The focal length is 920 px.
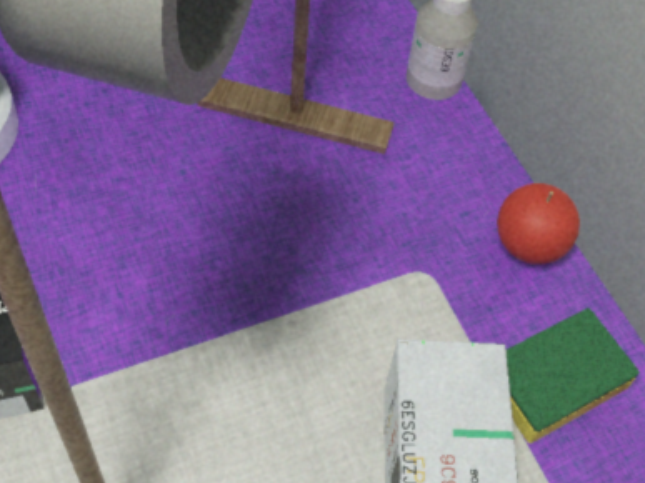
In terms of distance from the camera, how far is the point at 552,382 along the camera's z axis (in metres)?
0.613

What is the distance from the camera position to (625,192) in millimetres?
954

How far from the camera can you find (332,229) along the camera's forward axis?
0.705m

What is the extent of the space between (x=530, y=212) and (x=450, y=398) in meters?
0.174

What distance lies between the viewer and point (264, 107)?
0.754 meters

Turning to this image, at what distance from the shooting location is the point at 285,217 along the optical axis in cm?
70.9

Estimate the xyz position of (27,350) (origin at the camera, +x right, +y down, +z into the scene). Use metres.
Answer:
(-0.106, 0.039, 0.341)

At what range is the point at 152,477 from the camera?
1.937ft

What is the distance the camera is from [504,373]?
562 millimetres

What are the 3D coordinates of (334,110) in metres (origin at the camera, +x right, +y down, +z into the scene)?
(0.010, -0.108, 0.757)

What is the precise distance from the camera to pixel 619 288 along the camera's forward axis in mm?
1022

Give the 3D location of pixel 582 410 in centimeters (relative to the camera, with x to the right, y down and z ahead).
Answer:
(17.5, 11.4, 61.7)

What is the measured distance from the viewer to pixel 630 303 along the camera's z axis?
3.312ft
